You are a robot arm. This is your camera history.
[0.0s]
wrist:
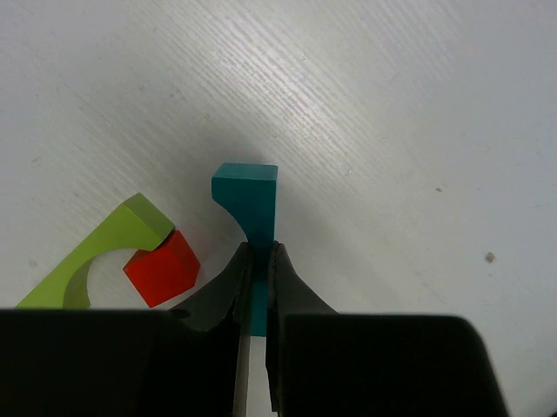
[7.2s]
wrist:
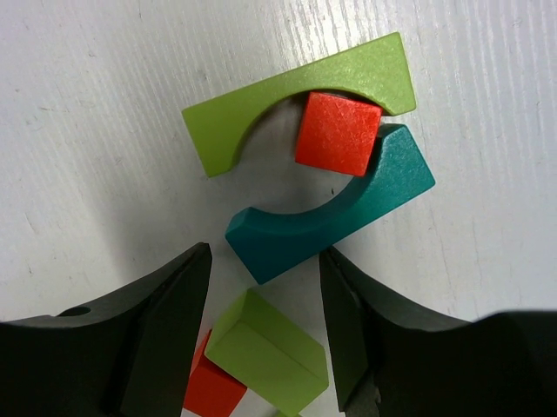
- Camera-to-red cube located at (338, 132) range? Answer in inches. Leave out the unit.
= 4.5
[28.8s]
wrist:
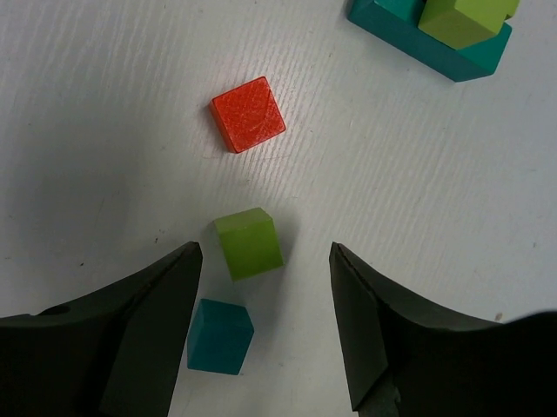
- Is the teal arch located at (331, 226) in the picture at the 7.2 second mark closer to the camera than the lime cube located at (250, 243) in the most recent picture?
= Yes
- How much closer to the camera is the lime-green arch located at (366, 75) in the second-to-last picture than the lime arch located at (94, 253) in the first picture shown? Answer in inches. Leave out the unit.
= 1.8
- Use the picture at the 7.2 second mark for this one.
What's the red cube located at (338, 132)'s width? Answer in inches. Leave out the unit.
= 1.0
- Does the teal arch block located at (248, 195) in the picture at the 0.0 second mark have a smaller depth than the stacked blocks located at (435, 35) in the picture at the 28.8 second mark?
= Yes
